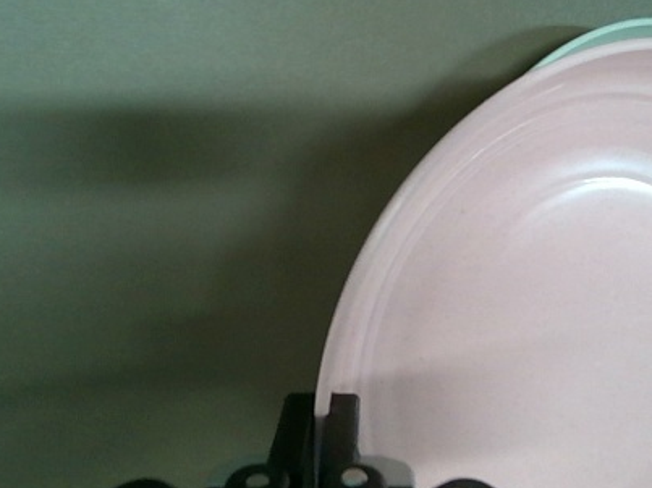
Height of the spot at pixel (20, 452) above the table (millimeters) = 0
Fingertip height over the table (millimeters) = 92
